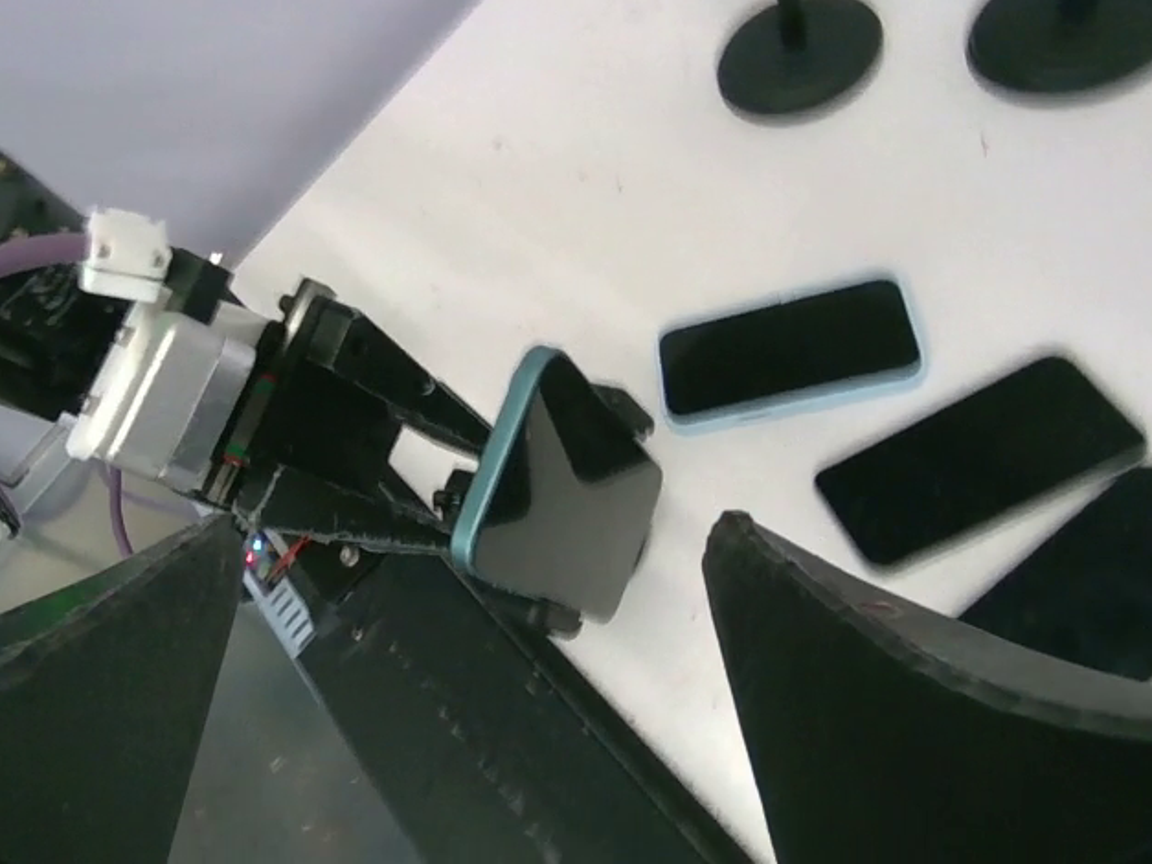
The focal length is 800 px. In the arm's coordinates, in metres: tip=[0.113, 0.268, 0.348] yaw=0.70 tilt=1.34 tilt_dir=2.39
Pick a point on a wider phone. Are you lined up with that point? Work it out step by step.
Wider phone: at (1138, 578)
Going straight down, the gripper lands at: (766, 699)
Error right in the picture ≈ 0.175 m
Error up in the picture ≈ 0.045 m
Picture right, in the arm's axes = (cos(yaw), sin(yaw)) = (cos(0.70), sin(0.70)) = (0.765, 0.644)
Picture up, in the arm's axes = (-sin(yaw), cos(yaw)) = (-0.644, 0.765)
Move = error right * picture right + error up * picture up = 0.175 * (0.765, 0.644) + 0.045 * (-0.644, 0.765) = (0.105, 0.147) m
Target = tip + move = (0.113, 0.268) + (0.105, 0.147) = (0.218, 0.415) m
Distance to move = sqrt(0.105^2 + 0.147^2) = 0.181 m
Lined up (within 0.02 m)? 0.181 >= 0.02, so no
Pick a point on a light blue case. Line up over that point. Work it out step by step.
Light blue case: at (884, 385)
Going straight down, the gripper lands at: (766, 699)
Error right in the picture ≈ 0.090 m
Error up in the picture ≈ 0.169 m
Picture right, in the arm's axes = (cos(yaw), sin(yaw)) = (cos(0.70), sin(0.70)) = (0.765, 0.644)
Picture up, in the arm's axes = (-sin(yaw), cos(yaw)) = (-0.644, 0.765)
Move = error right * picture right + error up * picture up = 0.090 * (0.765, 0.644) + 0.169 * (-0.644, 0.765) = (-0.040, 0.187) m
Target = tip + move = (0.113, 0.268) + (-0.040, 0.187) = (0.073, 0.455) m
Distance to move = sqrt((-0.040)^2 + 0.187^2) = 0.191 m
Already lined up (within 0.02 m)? 0.191 >= 0.02, so no
